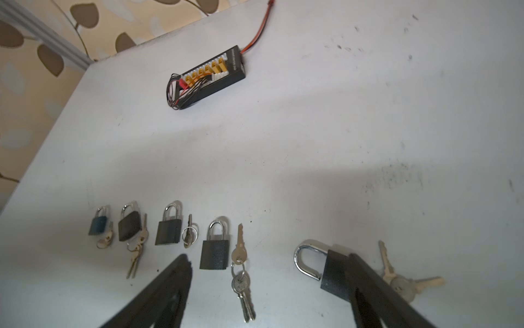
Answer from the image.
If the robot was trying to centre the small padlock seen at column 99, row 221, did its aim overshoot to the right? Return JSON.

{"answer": "yes"}

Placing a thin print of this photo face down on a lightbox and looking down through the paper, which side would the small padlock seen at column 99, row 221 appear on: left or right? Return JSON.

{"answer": "right"}

